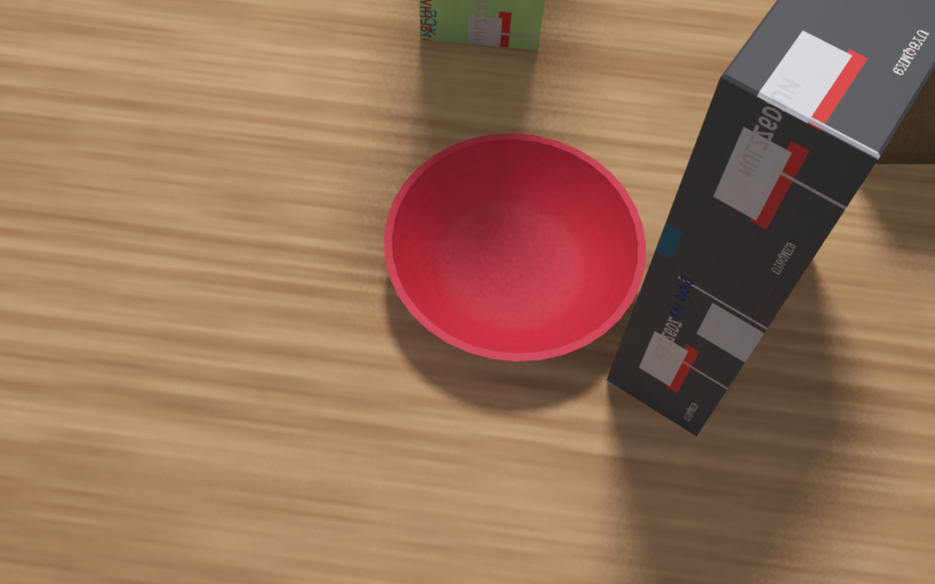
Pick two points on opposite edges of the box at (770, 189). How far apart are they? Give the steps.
Actual size ≈ 3.9 cm
Opposite edges: (695, 143), (832, 228)
Apparent size = √((832 - 695)² + (228 - 143)²) = 161 px
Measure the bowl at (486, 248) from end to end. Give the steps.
Actual size ≈ 9.8 cm
Opposite edges: (384, 253), (645, 241)
Apparent size = √((645 - 384)² + (253 - 241)²) = 261 px
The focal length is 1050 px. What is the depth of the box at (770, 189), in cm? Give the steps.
Distance from the camera = focal length × actual size / apparent size = 1050 × 3.9 / 161 = 25.4 cm
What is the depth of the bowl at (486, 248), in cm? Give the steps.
Distance from the camera = focal length × actual size / apparent size = 1050 × 9.8 / 261 = 39.4 cm
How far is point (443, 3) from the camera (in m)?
0.44
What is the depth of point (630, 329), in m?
0.35
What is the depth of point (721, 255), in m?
0.29
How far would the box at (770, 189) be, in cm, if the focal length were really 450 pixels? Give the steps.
Distance from the camera = focal length × actual size / apparent size = 450 × 3.9 / 161 = 10.9 cm
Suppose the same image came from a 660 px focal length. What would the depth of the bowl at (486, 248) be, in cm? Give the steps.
Distance from the camera = focal length × actual size / apparent size = 660 × 9.8 / 261 = 24.8 cm
